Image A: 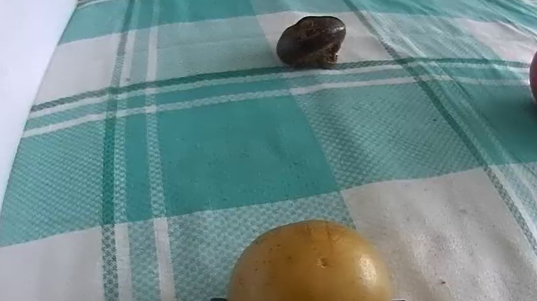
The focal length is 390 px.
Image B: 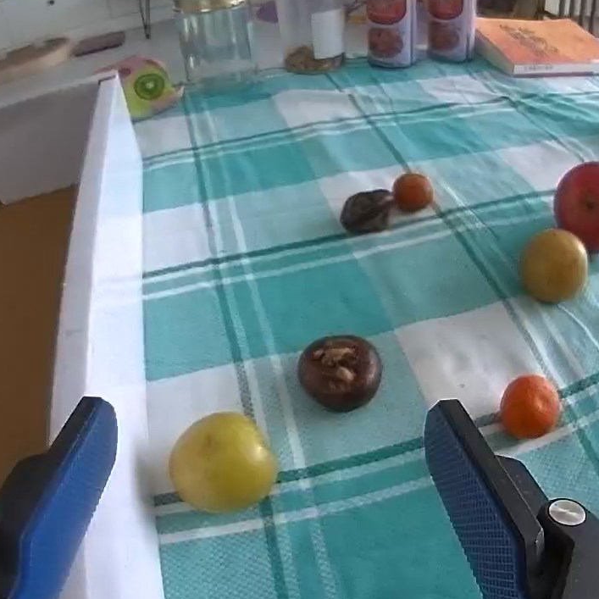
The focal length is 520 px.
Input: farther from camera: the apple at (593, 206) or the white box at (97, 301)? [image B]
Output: the apple
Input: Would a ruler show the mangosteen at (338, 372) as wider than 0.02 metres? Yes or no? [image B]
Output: yes
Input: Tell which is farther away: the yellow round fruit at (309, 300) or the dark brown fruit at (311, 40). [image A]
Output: the dark brown fruit
